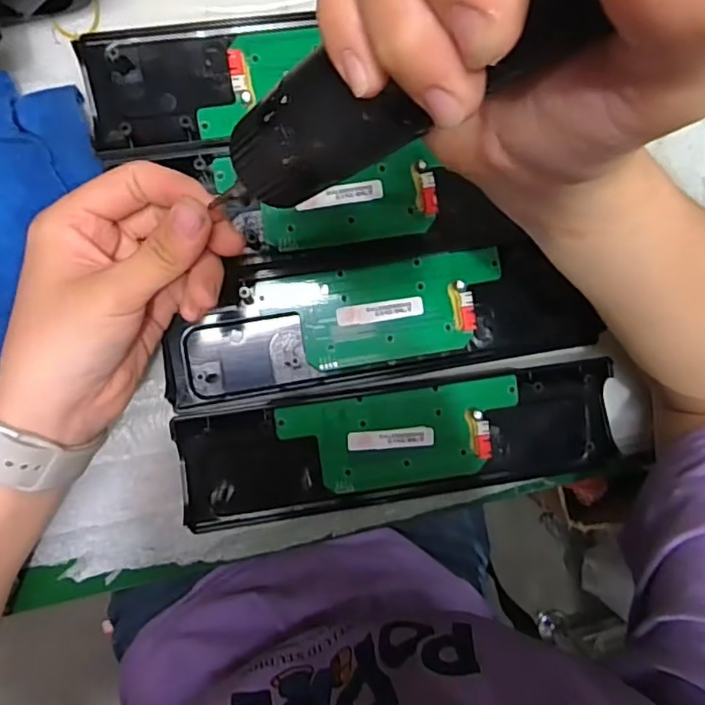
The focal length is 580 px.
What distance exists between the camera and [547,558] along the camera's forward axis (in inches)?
44.52

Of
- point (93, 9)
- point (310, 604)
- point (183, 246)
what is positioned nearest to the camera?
point (183, 246)

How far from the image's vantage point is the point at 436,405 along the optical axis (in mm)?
328

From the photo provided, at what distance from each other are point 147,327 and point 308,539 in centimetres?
15.4

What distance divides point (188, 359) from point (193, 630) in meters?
0.238

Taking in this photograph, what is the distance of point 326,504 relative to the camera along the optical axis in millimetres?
329

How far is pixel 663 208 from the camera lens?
0.192 meters

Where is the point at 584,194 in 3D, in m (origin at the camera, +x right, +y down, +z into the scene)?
(0.068, -0.046, 0.170)

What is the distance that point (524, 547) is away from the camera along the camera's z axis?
1.155 metres

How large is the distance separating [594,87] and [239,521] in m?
0.277

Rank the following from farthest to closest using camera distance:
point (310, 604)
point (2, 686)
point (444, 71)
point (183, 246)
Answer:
point (2, 686)
point (310, 604)
point (183, 246)
point (444, 71)

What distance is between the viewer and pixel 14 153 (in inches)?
11.90

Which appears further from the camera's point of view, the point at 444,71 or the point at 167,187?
the point at 167,187

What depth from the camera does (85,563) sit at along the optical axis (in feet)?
1.059

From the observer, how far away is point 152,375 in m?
0.322

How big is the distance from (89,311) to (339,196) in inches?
5.96

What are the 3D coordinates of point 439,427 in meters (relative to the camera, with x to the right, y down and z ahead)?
(0.050, 0.043, 0.329)

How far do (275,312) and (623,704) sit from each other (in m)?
0.240

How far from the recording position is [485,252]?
328 mm

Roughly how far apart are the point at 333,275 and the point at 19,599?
9.83 inches

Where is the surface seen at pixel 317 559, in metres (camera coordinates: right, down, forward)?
(-0.028, 0.168, 0.467)

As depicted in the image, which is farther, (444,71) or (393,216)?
(393,216)

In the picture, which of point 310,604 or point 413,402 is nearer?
point 413,402
